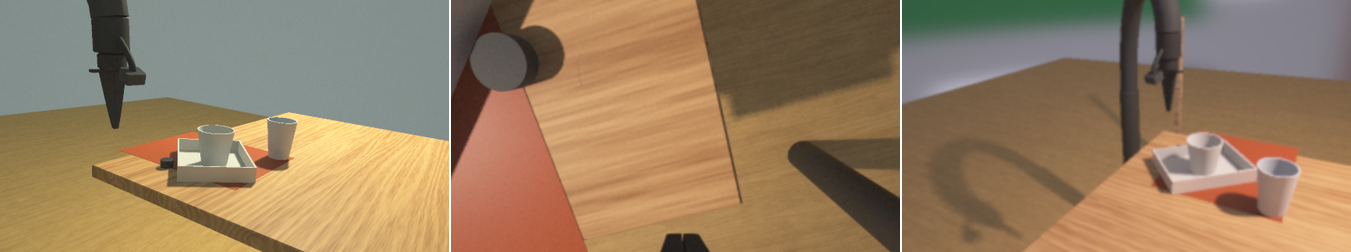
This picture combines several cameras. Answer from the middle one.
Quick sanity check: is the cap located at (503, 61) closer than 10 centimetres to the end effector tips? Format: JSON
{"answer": false}
